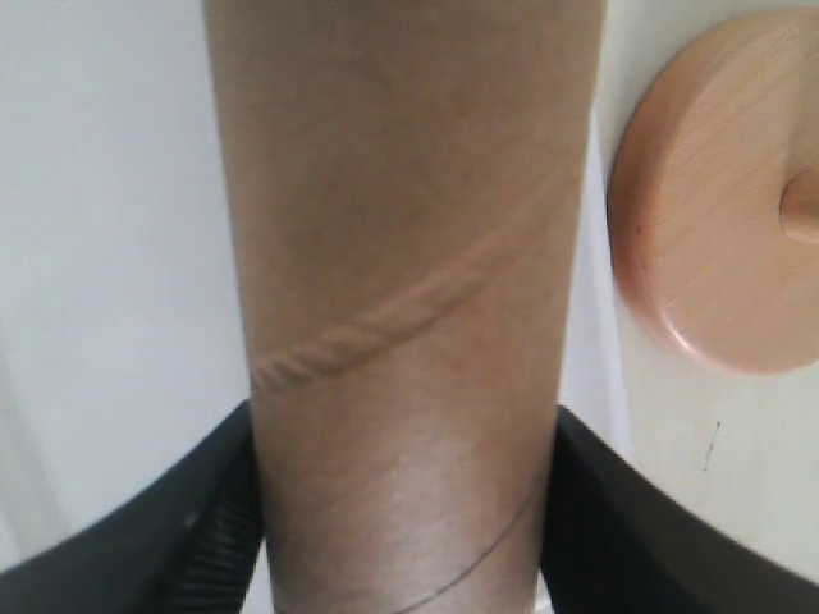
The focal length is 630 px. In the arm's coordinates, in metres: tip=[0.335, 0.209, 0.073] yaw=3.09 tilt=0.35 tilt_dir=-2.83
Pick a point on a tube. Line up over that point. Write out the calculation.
Tube: at (405, 256)
Where the gripper would land: (405, 448)
Gap right in the picture ≈ -0.013 m
Gap up in the picture ≈ 0.043 m
Picture right, in the arm's axes = (cos(yaw), sin(yaw)) = (cos(3.09), sin(3.09)) = (-0.999, 0.052)
Picture up, in the arm's axes = (-sin(yaw), cos(yaw)) = (-0.052, -0.999)
Move = gap right * picture right + gap up * picture up = -0.013 * (-0.999, 0.052) + 0.043 * (-0.052, -0.999) = (0.011, -0.044) m
New position = tip + move = (0.335, 0.209) + (0.011, -0.044) = (0.346, 0.165) m
Distance to move = sqrt(0.011^2 + (-0.044)^2) = 0.045 m
Lined up before the move (within 0.02 m)? 0.045 >= 0.02, so no
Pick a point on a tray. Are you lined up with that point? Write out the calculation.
Tray: at (117, 256)
Where the gripper would land: (405, 448)
Gap right in the picture ≈ -0.055 m
Gap up in the picture ≈ 0.021 m
Picture right, in the arm's axes = (cos(yaw), sin(yaw)) = (cos(3.09), sin(3.09)) = (-0.999, 0.052)
Picture up, in the arm's axes = (-sin(yaw), cos(yaw)) = (-0.052, -0.999)
Move = gap right * picture right + gap up * picture up = -0.055 * (-0.999, 0.052) + 0.021 * (-0.052, -0.999) = (0.054, -0.024) m
New position = tip + move = (0.335, 0.209) + (0.054, -0.024) = (0.389, 0.185) m
Distance to move = sqrt(0.054^2 + (-0.024)^2) = 0.059 m
Lined up (within 0.02 m)? 0.059 >= 0.02, so no
